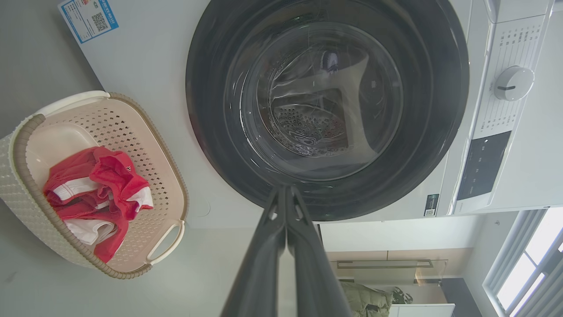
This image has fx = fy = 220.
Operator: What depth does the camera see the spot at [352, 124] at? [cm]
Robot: 42.3cm
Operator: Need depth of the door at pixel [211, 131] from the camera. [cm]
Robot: 39.6cm
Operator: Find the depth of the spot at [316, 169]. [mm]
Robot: 465mm
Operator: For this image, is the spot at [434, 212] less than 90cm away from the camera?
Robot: yes
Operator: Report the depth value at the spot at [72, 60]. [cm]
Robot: 39.5cm
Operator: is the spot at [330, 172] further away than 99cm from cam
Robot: no
